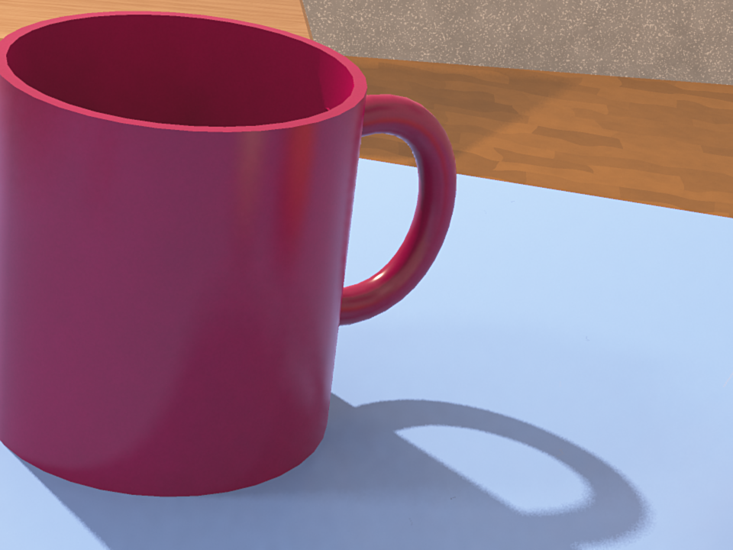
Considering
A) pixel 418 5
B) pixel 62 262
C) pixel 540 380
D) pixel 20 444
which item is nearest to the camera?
pixel 62 262

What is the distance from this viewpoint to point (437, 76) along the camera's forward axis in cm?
341.2

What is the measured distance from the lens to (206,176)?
0.360 m

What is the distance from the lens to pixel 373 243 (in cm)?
53.9

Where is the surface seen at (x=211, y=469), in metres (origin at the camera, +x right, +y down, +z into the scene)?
(-0.036, 0.045, 0.392)

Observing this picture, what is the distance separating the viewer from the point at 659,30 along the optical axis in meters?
3.516

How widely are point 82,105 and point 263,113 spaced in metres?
0.046

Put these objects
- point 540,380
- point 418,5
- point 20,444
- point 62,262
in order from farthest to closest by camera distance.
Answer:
point 418,5, point 540,380, point 20,444, point 62,262

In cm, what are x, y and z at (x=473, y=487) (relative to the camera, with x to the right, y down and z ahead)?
(2.6, 5.1, 41.1)

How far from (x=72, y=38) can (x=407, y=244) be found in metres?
0.100

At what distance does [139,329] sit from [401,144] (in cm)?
266.4

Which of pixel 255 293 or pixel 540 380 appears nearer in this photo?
pixel 255 293

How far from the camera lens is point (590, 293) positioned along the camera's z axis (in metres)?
0.522

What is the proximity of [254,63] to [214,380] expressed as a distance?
0.091 meters

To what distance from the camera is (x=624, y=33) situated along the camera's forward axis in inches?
138.22

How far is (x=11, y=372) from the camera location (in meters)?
0.394

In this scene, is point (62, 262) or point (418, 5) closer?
point (62, 262)

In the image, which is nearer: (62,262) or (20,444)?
(62,262)

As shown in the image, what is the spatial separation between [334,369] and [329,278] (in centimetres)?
6.7

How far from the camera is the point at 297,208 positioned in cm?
37.5

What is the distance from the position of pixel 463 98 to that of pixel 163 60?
9.477 feet

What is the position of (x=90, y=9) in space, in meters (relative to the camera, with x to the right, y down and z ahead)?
(-0.319, -0.306, 1.971)

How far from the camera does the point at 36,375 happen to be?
388mm
